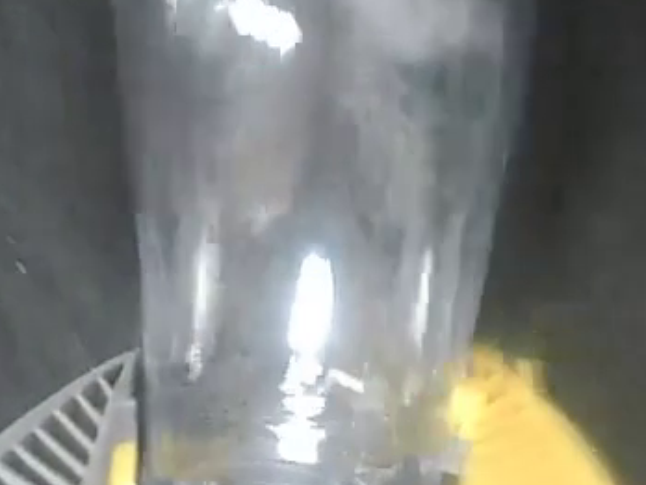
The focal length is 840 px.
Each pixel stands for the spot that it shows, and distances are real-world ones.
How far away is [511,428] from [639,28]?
0.056m

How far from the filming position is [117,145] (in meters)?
0.127

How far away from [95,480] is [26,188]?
51mm

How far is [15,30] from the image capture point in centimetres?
12.1

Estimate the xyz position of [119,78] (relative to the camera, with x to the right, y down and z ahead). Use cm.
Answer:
(-3.0, -2.4, 12.2)

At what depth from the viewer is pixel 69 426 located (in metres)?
0.107

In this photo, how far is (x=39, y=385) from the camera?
0.143 m

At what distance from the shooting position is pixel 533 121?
124 millimetres

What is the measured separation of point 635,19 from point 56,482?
96 mm

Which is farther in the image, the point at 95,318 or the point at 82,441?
the point at 95,318

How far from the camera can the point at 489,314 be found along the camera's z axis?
0.444ft

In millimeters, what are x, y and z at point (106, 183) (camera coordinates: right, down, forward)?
(-34, -9, 129)

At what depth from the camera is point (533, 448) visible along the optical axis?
0.360ft

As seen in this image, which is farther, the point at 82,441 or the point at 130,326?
the point at 130,326

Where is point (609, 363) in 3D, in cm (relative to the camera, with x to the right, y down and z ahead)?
(4.5, 1.9, 13.8)

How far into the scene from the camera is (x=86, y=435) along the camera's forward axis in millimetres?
107

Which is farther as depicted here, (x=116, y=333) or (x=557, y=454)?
(x=116, y=333)

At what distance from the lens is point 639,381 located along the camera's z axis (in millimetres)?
139

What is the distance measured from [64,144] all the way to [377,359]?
2.27 inches
